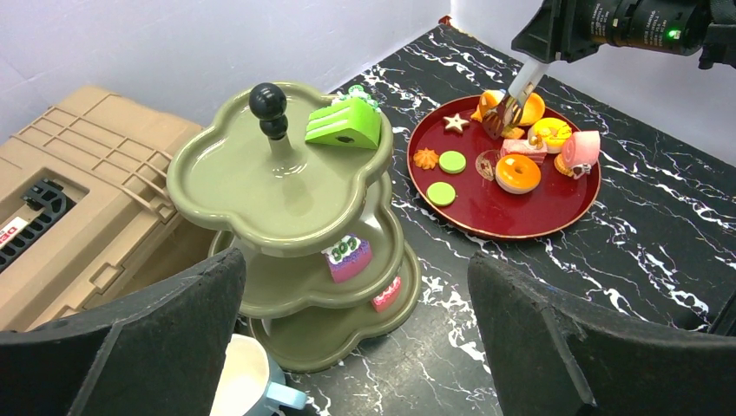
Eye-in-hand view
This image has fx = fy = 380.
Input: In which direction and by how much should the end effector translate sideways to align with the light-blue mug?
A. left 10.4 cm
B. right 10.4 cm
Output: A. left 10.4 cm
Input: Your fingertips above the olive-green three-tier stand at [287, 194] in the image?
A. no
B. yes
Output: A. no
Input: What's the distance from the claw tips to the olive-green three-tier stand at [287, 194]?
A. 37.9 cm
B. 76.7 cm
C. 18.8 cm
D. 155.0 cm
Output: C. 18.8 cm
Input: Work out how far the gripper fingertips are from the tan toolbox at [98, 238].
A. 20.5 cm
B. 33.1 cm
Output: B. 33.1 cm
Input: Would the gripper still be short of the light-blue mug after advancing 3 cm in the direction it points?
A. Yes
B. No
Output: B. No
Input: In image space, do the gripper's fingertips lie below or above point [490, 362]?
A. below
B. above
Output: B. above
